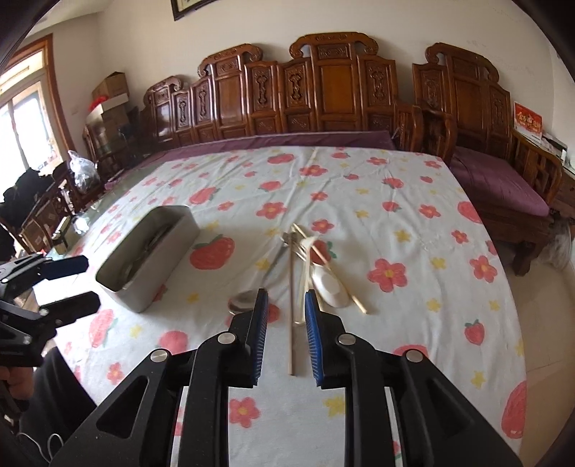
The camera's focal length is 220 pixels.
Depth reading at pixel column 166, row 313? A rough figure will do.
Answer: about 27 centimeters
Depth of pixel column 383, row 215 from the viewer? A rough figure will do.
Answer: about 36 centimeters
Tell me the distance from the viewpoint to pixel column 371, row 269. A rough figure will do.
Answer: about 28 centimeters
Tell me the distance between pixel column 383, row 215 and pixel column 246, row 347. A rough figure will do.
Answer: about 35 centimeters
Depth to pixel column 246, row 347, please. A rough figure will do.
Answer: about 8 centimeters
How far is it from pixel column 153, row 253 over to pixel column 182, row 322? A rough figure will do.
Answer: about 11 centimeters
From where this photo was taken, how far away is pixel column 182, row 322? A rough figure will do.
Answer: about 26 centimeters
Calculate the distance from pixel column 371, row 269 to pixel column 214, row 213. A rough figure will do.
Answer: about 32 centimeters
